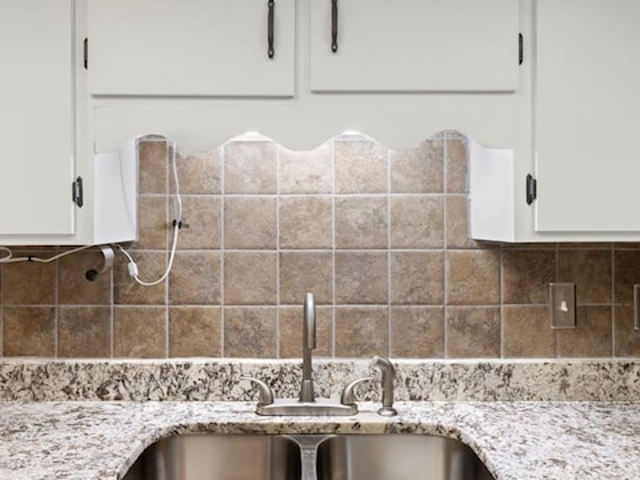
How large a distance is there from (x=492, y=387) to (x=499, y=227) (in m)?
0.48

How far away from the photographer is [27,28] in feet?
4.70

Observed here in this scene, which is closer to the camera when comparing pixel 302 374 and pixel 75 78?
pixel 75 78

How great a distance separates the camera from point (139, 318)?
1.76 metres

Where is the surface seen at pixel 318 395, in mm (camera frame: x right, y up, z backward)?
(-6, -432, -1736)

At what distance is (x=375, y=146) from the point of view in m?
1.78

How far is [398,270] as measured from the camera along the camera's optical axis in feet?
5.84

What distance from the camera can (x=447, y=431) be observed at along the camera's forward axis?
5.14ft

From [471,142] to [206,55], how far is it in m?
0.75

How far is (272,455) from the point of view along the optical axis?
5.25 feet

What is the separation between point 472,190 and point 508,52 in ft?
1.35

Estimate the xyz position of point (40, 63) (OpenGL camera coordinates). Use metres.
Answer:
(-0.65, 0.41, -1.43)

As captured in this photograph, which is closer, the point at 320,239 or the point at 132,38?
the point at 132,38

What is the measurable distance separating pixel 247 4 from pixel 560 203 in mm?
861

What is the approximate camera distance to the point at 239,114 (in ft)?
4.79

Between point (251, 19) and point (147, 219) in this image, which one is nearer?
point (251, 19)

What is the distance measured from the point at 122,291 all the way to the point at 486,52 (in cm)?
115

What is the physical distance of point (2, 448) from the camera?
4.43ft

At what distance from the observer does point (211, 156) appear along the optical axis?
177cm

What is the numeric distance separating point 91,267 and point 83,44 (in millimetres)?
627

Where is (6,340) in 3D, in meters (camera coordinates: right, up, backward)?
(-0.89, -0.29, -1.74)
